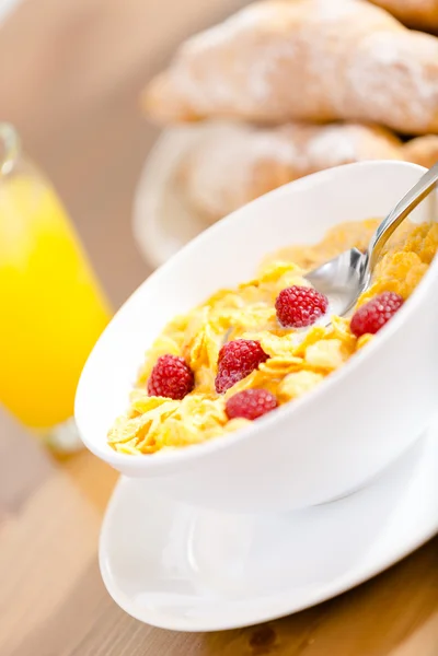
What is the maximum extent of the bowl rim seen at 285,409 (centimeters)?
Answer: 13.6
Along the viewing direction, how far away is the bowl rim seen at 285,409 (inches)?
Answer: 18.1
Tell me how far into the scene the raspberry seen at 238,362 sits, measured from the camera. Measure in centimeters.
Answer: 50.6
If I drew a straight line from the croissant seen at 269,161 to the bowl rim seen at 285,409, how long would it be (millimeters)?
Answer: 252
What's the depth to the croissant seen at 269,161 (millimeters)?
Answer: 689
